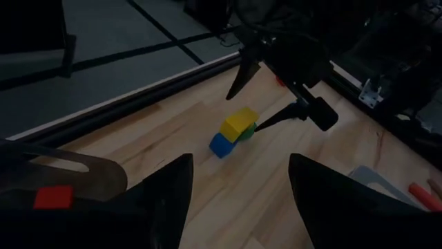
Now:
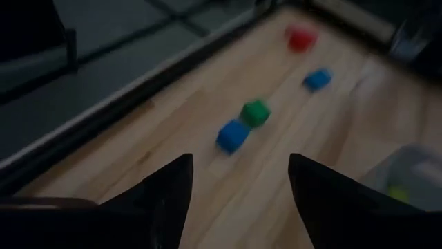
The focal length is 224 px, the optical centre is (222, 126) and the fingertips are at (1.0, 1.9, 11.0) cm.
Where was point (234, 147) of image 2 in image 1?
[224, 152]
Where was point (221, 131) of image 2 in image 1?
[214, 138]
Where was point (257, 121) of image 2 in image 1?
[244, 135]
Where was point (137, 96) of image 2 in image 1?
[140, 101]
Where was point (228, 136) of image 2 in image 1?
[220, 143]
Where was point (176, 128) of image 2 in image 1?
[177, 130]
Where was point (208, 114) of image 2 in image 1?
[204, 123]
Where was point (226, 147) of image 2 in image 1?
[218, 152]
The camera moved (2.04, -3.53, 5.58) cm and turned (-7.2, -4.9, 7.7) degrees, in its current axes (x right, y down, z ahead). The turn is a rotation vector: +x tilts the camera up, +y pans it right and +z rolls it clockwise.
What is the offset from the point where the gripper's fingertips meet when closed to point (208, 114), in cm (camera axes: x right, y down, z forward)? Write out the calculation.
Same point in image 1: (204, 123)
Lens distortion: small
Without the rotation = (204, 123) rotated by (7.2, 4.9, -7.7) degrees = (221, 96)
Parallax in y = 96 - 114 = -18 px
Pixels from centre = 96 - 126 = -30 px
Depth = (focal length * move down - pixels from centre * move ahead) / parallax = (224 * (-3.53) - (-30) * 5.58) / (-18) = (-790.72 - (-167.4)) / (-18) = -623.32 / (-18) = 34.6 cm
Right of the camera = (x - centre x) * depth / focal length = (208 - 222) * 34.6 / 224 = -2.2 cm
Down from the camera = (y - centre y) * depth / focal length = (114 - 126) * 34.6 / 224 = -1.9 cm
Offset = (right, down, depth) - fingertips = (-2.2, -1.9, 34.6) - (1.0, 1.9, 11.0) = (-3.2, -3.8, 23.6) cm
Would the fingertips close on that exact spot? no
